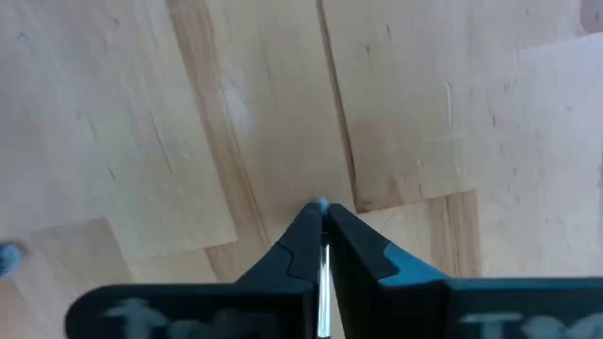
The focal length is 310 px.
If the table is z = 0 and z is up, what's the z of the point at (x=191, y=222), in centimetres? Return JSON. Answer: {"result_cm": 0.0}
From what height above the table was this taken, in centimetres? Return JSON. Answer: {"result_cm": 9.8}
